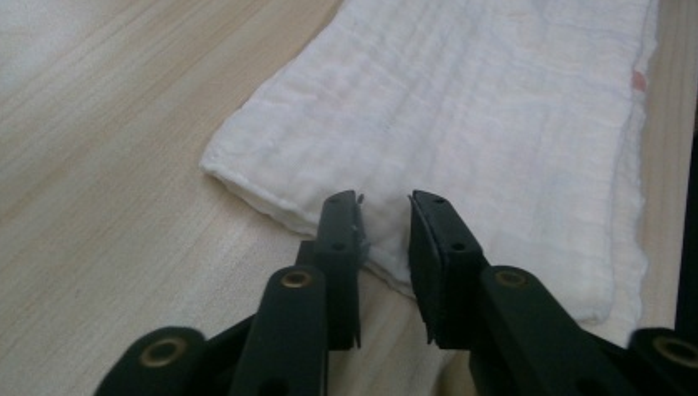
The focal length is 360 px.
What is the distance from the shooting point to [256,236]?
0.113 m

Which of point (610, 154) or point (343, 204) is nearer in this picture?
point (343, 204)

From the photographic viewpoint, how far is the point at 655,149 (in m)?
0.163

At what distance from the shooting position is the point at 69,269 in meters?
0.099

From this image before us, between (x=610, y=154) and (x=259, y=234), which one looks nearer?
(x=259, y=234)

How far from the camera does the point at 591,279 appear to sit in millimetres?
128

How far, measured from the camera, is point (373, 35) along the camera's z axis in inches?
6.31

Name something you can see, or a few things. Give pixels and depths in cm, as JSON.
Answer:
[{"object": "cloth", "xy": [498, 124], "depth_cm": 15.1}]

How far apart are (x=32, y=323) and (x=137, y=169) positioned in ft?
0.161

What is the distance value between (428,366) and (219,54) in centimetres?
13.3

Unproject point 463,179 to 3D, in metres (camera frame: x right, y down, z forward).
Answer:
(0.043, -0.007, 0.136)

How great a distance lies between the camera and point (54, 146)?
11.3 centimetres

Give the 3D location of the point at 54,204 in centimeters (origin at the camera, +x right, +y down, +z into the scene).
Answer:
(-8.7, 0.2, 10.6)

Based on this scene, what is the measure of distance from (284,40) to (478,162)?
0.093 metres

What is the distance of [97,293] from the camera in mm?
98

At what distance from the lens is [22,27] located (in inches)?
5.08

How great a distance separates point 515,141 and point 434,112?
0.035 m

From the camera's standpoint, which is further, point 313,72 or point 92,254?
point 313,72
